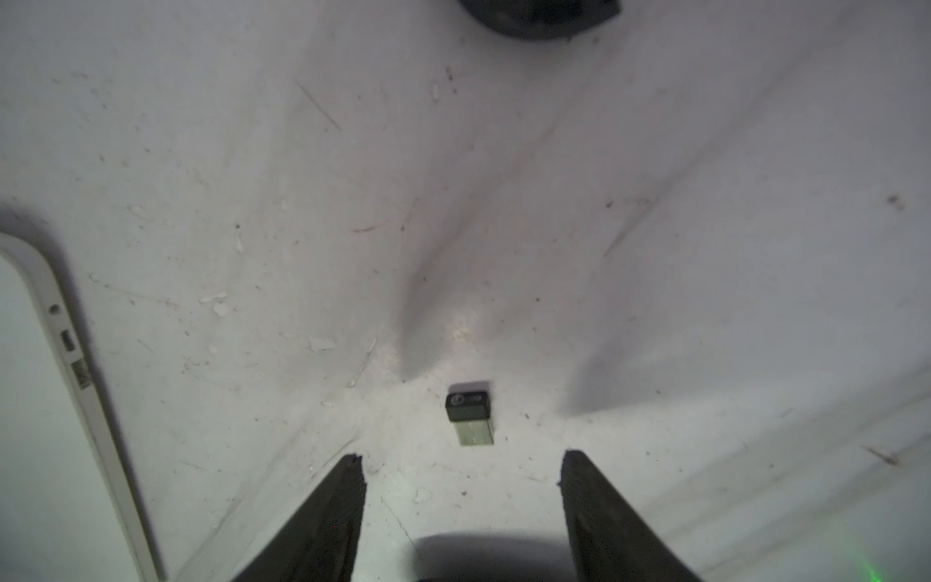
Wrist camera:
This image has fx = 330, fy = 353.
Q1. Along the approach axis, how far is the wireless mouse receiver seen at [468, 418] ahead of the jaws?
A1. about 1.6 cm

